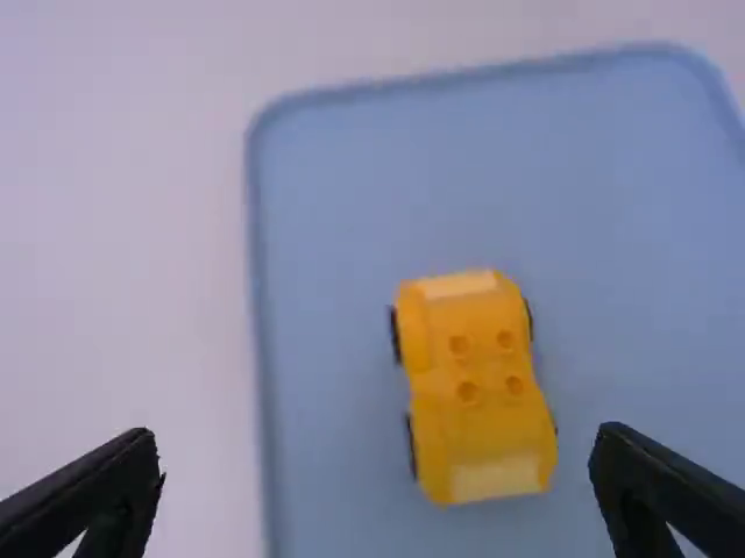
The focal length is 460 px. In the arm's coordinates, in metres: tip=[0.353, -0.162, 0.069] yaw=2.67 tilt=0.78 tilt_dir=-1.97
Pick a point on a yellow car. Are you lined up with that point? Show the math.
Yellow car: at (482, 433)
Where the gripper would land if lowered straight down: (395, 443)
Offset right in the image ≈ 0.030 m
Offset up in the image ≈ 0.003 m
Image right, in the arm's axes = (cos(yaw), sin(yaw)) = (cos(2.67), sin(2.67)) = (-0.891, 0.454)
Image up, in the arm's axes = (-sin(yaw), cos(yaw)) = (-0.454, -0.891)
Move = offset right × image right + offset up × image up = 0.030 × (-0.891, 0.454) + 0.003 × (-0.454, -0.891) = (-0.028, 0.011) m
New position = tip + move = (0.353, -0.162) + (-0.028, 0.011) = (0.325, -0.151) m
Length of the move = √((-0.028)² + 0.011²) = 0.030 m
Lined up (within 0.02 m)? 0.030 ≥ 0.02, so no
